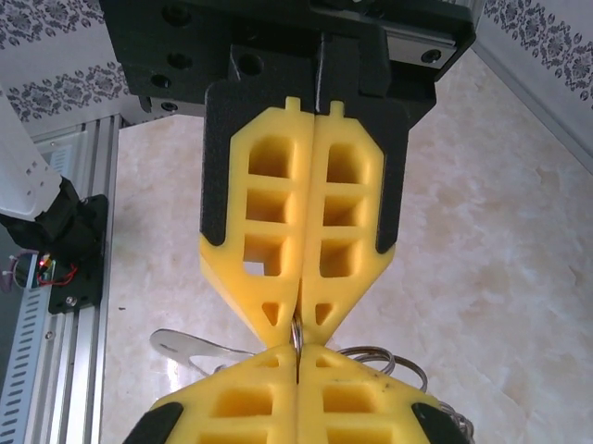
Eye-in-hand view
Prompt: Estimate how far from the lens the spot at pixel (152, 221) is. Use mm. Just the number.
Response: 570

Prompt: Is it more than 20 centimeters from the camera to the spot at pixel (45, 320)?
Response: yes

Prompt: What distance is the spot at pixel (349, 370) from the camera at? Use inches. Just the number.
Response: 3.0

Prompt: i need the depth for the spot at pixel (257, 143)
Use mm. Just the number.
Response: 89

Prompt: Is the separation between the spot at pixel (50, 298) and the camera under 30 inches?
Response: yes

